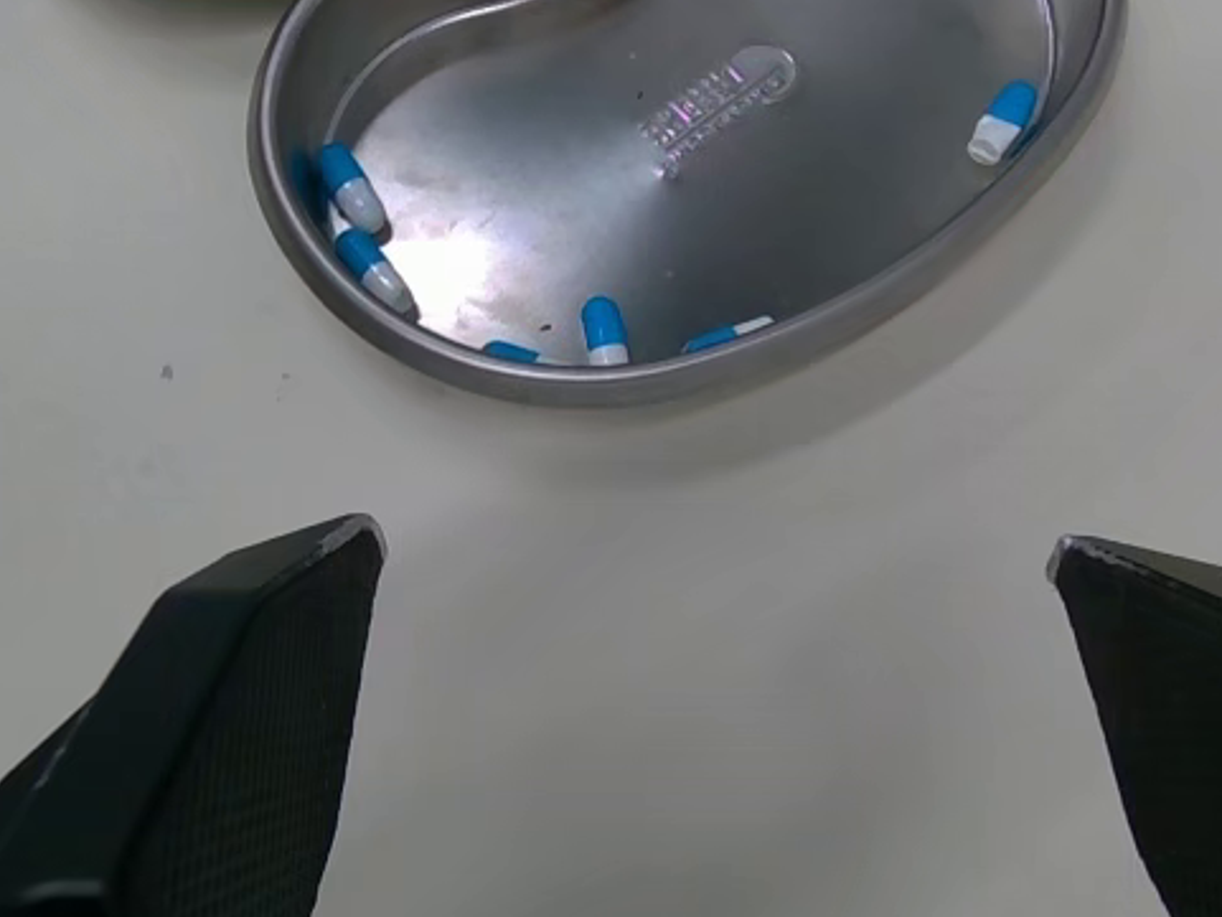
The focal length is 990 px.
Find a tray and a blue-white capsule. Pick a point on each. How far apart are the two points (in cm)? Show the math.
Tray: at (504, 46), depth: about 20.4 cm
Blue-white capsule: at (351, 191), depth: about 18.7 cm
Gap in the image plane: about 4.4 cm
Depth gap = 20.4 - 18.7 = 1.7 cm
Straight-line distance = sqrt(gap in the image plane^2 + depth gap^2) = sqrt(4.4^2 + 1.7^2) = 4.7 cm
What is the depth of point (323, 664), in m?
0.084
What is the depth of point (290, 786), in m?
0.074
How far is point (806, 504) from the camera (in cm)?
18.1
